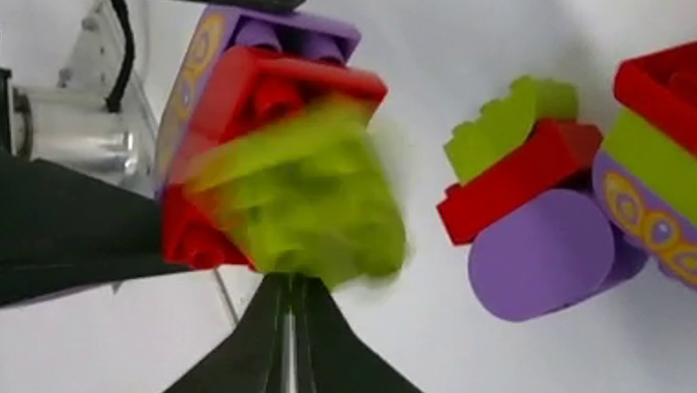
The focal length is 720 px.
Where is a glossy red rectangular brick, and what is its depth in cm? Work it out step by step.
Location: (554, 157)
Edges: (440, 217), (597, 129)
Span in pixels = √((597 − 440)² + (217 − 129)²) = 180 px
Physical span ≈ 6.9 cm
Distance = focal length × physical span ÷ span in pixels = 720 × 6.9 ÷ 180 = 27.6 cm
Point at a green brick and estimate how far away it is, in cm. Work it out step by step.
Location: (505, 122)
Edges: (447, 157), (568, 85)
Span in pixels = √((568 − 447)² + (157 − 85)²) = 141 px
Physical span ≈ 5.4 cm
Distance = focal length × physical span ÷ span in pixels = 720 × 5.4 ÷ 141 = 27.6 cm
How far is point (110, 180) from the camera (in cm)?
53.9
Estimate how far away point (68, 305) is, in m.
0.653
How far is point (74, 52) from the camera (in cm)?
60.4
